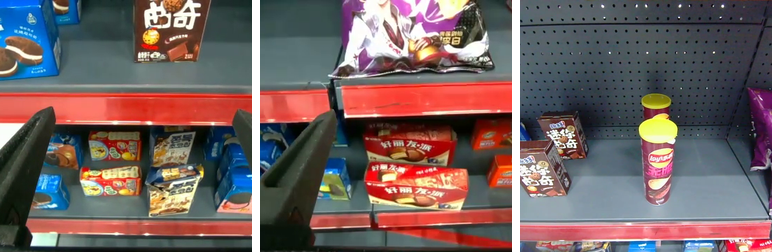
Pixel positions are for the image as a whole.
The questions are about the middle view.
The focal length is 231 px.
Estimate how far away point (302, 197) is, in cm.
8.1
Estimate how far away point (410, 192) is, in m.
0.577
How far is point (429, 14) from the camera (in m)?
0.250
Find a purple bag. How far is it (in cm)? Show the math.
Position in the image: (414, 35)
Edge pixels: (343, 39), (487, 34)
Span in pixels = √((487 − 343)² + (39 − 34)²) = 144 px
True span ≈ 16.9 cm
Distance from the camera = focal length × true span / span in pixels = 231 × 16.9 / 144 = 27.1 cm
